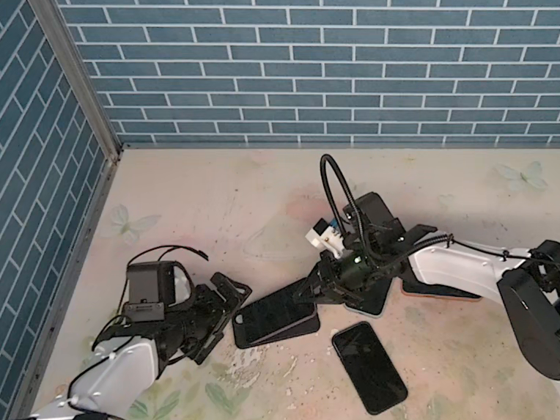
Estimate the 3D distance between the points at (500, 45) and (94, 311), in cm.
92.0
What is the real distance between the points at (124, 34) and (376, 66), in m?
0.50
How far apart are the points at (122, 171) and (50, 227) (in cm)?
22.2
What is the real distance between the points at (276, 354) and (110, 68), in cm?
67.6
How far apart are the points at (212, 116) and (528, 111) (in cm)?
70.3
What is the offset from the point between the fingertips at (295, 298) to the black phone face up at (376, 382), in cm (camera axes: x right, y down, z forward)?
13.6, 13.4, -2.4
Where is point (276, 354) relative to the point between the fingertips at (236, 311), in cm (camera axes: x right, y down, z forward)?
6.6, 7.6, 1.5
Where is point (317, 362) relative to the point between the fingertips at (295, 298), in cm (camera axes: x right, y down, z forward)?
3.8, 10.8, 0.1
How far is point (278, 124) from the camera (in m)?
1.24
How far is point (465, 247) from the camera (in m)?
0.68
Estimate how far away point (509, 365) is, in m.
0.91
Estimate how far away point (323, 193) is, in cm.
91.5
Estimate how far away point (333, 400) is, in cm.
87.2
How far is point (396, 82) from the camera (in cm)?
112.6
